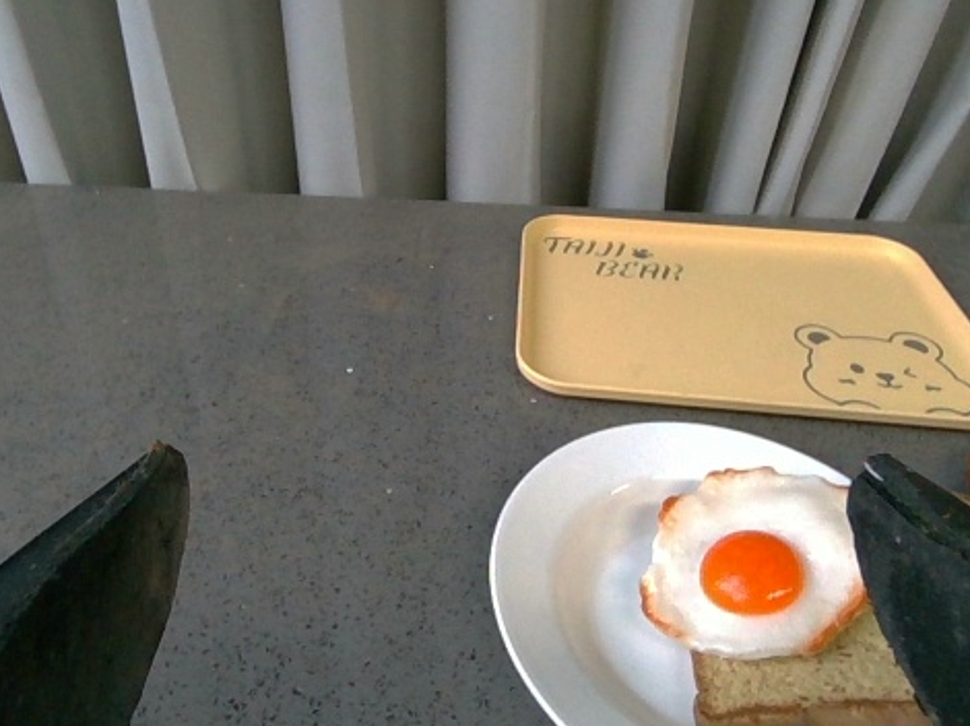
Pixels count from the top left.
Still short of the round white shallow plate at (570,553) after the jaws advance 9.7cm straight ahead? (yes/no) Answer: Yes
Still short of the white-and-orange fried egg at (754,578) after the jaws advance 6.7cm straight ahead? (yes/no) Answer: Yes
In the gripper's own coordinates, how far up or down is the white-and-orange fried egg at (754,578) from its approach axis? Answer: The gripper should go 19.3cm down.
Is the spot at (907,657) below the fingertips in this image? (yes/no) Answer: Yes.
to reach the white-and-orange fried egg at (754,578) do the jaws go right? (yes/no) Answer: Yes
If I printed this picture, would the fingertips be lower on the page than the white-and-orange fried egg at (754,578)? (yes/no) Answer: No.
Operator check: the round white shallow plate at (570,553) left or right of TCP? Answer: Right, as far as I can tell.
